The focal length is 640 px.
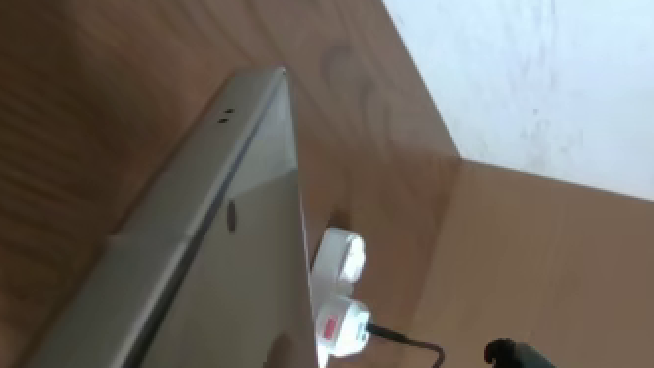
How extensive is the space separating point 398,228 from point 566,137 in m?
0.235

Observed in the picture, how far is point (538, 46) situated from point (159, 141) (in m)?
0.380

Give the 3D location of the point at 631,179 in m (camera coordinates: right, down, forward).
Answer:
(0.408, -0.007, 0.854)

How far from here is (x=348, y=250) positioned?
0.592m

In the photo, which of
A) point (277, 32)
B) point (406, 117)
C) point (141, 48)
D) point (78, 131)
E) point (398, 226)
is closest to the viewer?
point (78, 131)

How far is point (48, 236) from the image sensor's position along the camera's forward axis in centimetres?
30.7

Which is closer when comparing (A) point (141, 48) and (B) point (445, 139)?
(A) point (141, 48)

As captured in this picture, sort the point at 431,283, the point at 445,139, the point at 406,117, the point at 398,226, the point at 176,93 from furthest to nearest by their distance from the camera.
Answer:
1. the point at 431,283
2. the point at 445,139
3. the point at 398,226
4. the point at 406,117
5. the point at 176,93

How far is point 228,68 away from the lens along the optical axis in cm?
40.2

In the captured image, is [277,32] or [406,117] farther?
[406,117]

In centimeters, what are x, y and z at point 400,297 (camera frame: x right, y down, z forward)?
(10.1, 15.5, 89.4)

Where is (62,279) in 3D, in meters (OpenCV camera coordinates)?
(-0.132, 0.047, 0.323)

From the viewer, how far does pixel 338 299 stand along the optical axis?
0.573m

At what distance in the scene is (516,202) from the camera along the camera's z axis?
3.208ft

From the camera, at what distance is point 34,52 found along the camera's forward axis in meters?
0.273

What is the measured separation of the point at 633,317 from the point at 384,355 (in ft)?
1.113

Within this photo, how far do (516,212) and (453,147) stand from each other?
0.137 meters

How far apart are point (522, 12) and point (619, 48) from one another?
3.52 inches

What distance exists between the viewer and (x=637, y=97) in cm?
61.5

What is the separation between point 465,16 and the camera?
1.892 ft

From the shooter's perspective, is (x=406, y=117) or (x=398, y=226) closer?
(x=406, y=117)

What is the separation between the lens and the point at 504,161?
97.6 cm

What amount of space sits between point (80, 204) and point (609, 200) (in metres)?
0.807
